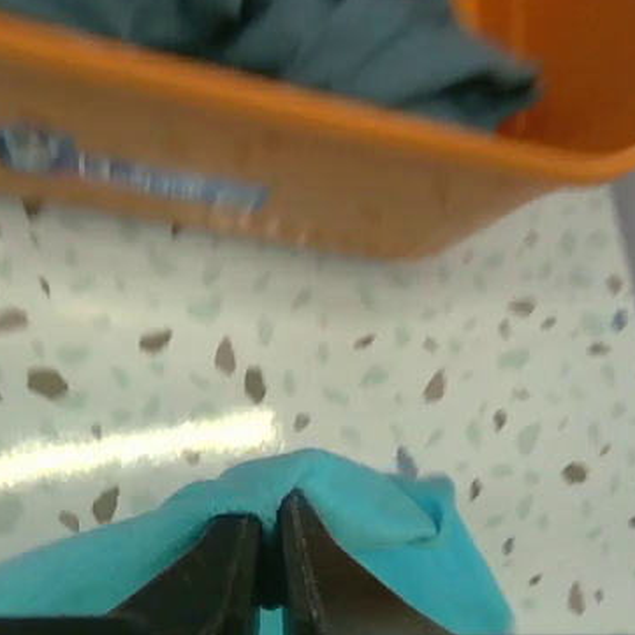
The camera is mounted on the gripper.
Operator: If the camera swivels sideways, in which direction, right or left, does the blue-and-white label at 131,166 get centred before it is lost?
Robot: left
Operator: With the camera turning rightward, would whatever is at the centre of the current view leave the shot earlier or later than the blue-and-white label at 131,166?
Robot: later
